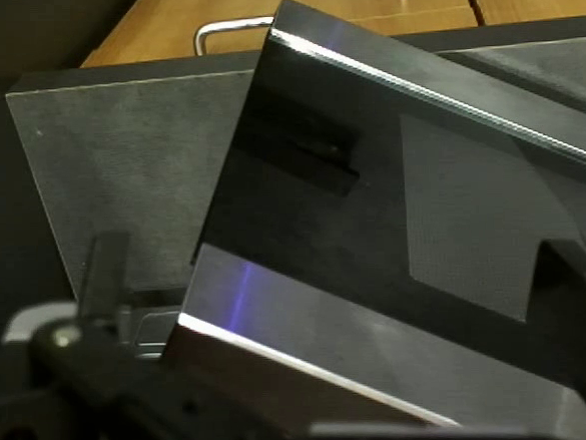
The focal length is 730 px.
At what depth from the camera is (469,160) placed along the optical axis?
0.39 m

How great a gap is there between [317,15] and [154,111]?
160mm

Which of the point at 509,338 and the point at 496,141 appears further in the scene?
the point at 496,141

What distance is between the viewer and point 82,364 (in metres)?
0.10

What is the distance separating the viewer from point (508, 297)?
0.980 feet

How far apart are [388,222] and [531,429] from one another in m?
0.10

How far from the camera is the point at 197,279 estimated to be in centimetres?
23.4

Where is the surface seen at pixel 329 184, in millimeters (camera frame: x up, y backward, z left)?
(15, -315, -15)

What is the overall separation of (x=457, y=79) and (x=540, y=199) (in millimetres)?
102

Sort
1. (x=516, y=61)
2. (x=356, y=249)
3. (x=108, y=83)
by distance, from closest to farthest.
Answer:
1. (x=356, y=249)
2. (x=516, y=61)
3. (x=108, y=83)

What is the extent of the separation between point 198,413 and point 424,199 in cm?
25.9

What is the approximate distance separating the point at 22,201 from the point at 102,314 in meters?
0.49

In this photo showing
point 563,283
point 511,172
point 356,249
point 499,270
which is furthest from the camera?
point 511,172

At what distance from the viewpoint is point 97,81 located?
544 mm

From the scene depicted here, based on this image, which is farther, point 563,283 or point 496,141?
point 496,141

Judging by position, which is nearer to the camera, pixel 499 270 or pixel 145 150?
pixel 499 270

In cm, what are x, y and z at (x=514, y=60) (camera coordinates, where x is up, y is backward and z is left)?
(10.3, -48.9, -14.0)

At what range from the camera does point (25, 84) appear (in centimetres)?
56.1

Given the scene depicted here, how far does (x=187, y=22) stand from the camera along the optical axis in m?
0.76

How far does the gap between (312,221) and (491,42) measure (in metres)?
0.26

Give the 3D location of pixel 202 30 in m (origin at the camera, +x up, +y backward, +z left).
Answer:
(0.161, -0.614, 0.077)

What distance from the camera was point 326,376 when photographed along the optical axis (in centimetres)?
22.6

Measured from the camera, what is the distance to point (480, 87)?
45.0 centimetres
